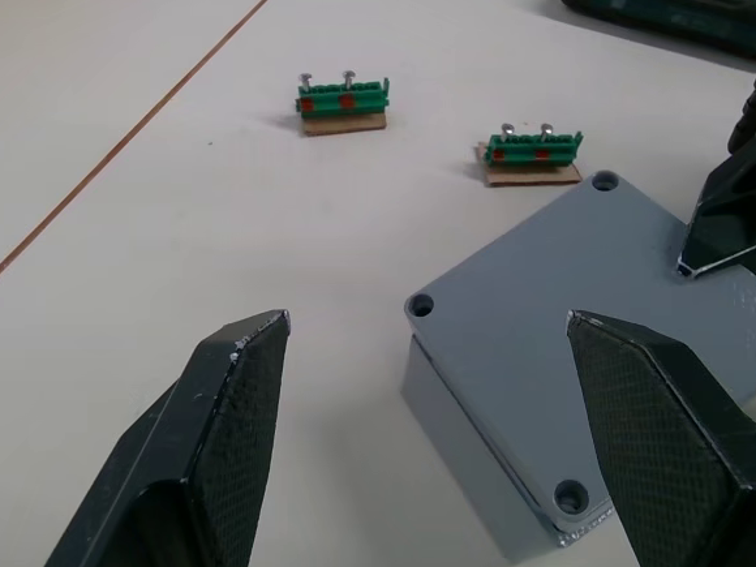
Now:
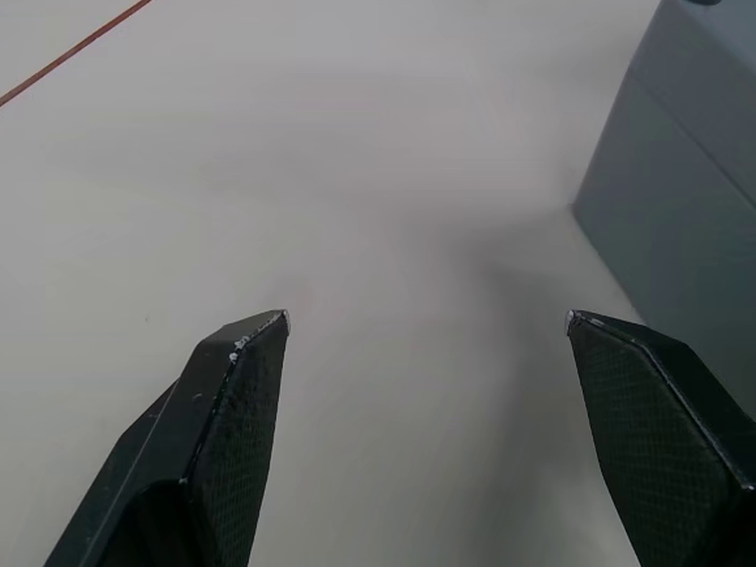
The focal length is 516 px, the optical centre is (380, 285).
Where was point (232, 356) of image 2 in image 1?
on the gripper
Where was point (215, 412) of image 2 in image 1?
on the gripper
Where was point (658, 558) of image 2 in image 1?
on the gripper
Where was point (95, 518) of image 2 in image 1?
on the gripper
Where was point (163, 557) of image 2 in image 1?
on the gripper
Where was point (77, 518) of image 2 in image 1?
on the gripper
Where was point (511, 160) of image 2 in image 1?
[354, 360]
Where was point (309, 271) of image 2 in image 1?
hidden
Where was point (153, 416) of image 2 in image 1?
on the gripper
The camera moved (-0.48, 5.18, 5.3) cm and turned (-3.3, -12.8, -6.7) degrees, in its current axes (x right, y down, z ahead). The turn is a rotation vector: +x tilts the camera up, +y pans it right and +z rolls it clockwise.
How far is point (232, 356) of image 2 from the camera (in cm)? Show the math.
Same point in image 1: it moves with the camera, so can't triangulate
Depth by eye ~ 7.0 cm
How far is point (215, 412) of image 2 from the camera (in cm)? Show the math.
Same point in image 1: it moves with the camera, so can't triangulate
Depth by eye ~ 6.1 cm
